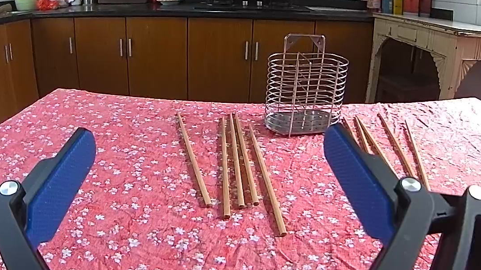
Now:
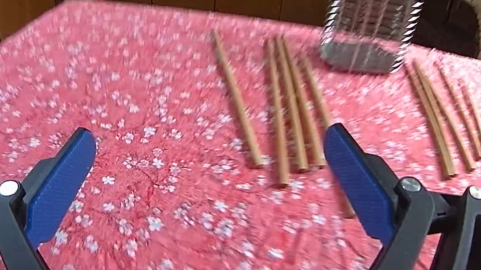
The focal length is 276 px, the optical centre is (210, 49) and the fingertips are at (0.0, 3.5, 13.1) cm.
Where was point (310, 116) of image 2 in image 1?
[251, 171]
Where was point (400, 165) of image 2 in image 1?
[330, 198]
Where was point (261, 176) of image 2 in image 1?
[210, 212]
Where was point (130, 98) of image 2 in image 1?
[113, 165]
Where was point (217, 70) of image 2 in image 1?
[180, 143]
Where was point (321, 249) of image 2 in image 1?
[256, 257]
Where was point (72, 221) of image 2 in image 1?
[74, 242]
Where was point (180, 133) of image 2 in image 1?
[151, 187]
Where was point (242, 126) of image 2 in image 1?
[197, 181]
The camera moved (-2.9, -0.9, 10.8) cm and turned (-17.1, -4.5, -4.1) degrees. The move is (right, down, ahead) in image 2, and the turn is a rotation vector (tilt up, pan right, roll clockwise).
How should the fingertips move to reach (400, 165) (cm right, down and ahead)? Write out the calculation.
In image 1: (330, 198)
Lens distortion: too large to triangulate
Depth ≈ 21.1 cm
Right of the camera ≈ 19.3 cm
Down from the camera ≈ 11.8 cm
Offset = (right, down, depth) − fingertips = (19.3, 11.8, 21.1) − (0.0, 3.5, 13.1) = (19.3, 8.3, 8.0) cm
Between the fingers? no
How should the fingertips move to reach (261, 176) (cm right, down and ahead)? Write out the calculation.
In image 1: (210, 212)
Lens distortion: too large to triangulate
Depth ≈ 21.2 cm
Right of the camera ≈ 4.3 cm
Down from the camera ≈ 10.7 cm
Offset = (right, down, depth) − fingertips = (4.3, 10.7, 21.2) − (0.0, 3.5, 13.1) = (4.3, 7.2, 8.1) cm
Between the fingers? no
